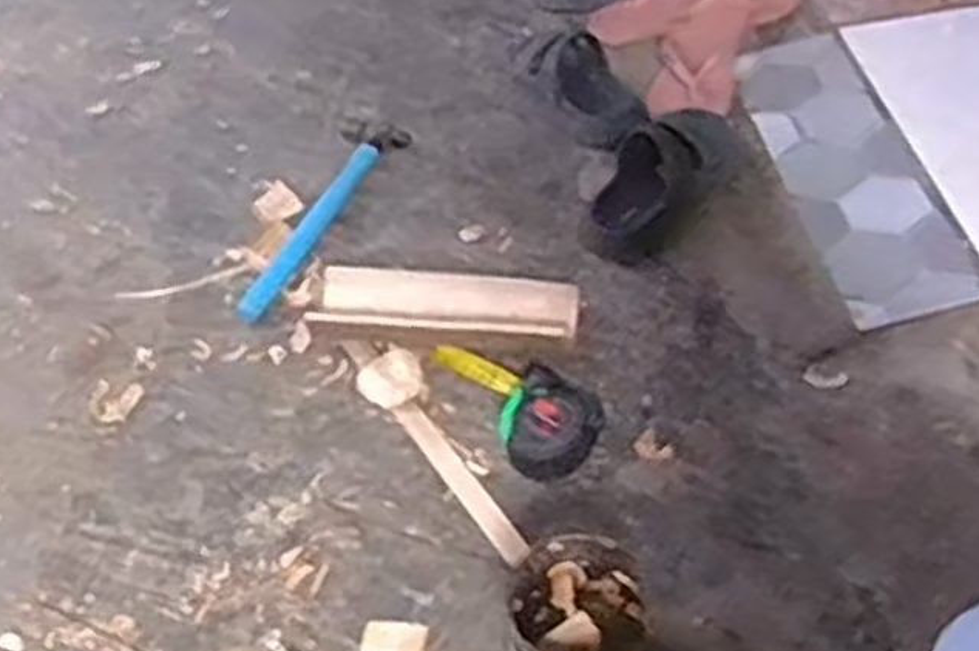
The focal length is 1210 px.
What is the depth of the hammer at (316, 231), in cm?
120.8
